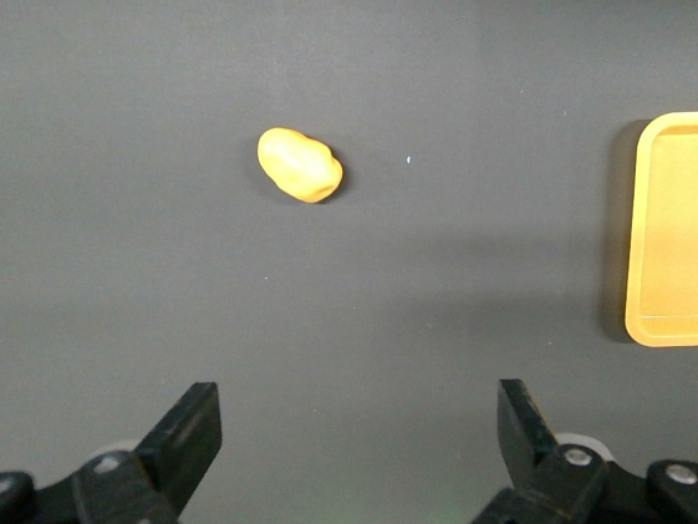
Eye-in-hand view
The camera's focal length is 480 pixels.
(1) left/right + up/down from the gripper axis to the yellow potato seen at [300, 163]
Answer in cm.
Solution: Shift 8.3 cm left and 10.1 cm up.
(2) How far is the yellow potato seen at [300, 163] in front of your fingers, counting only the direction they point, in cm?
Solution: 34.0 cm more.
